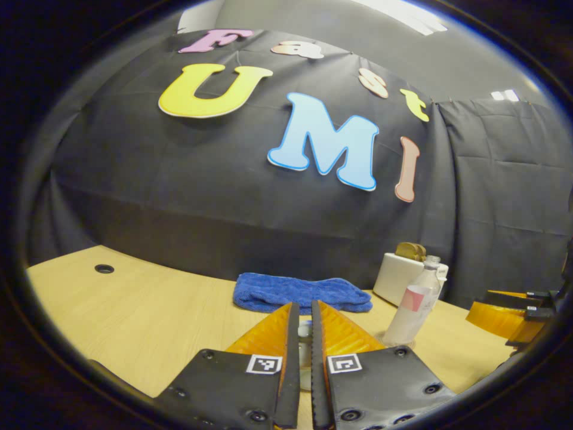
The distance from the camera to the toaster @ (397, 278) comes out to 49.7 cm.
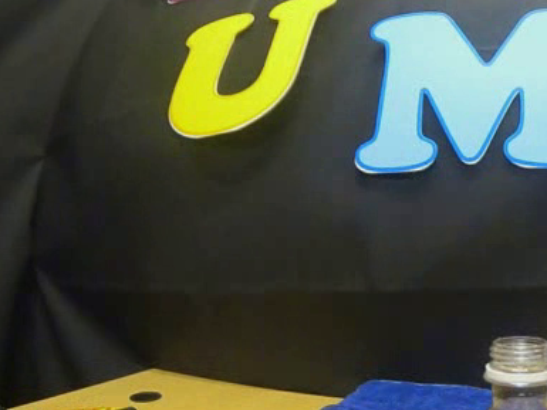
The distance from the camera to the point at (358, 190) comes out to 61.4 cm.
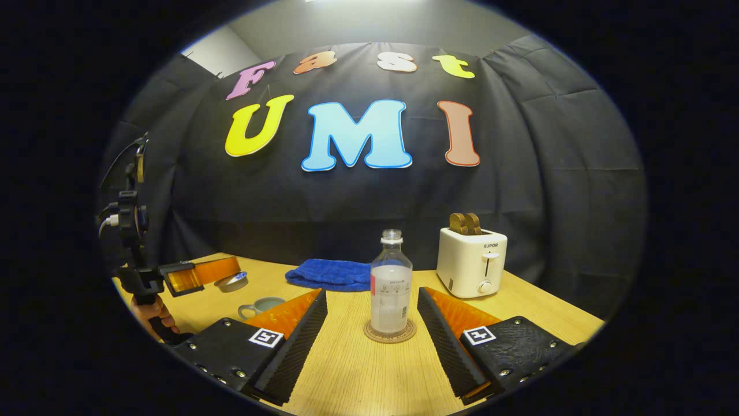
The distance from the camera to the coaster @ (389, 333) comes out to 23.3 cm.
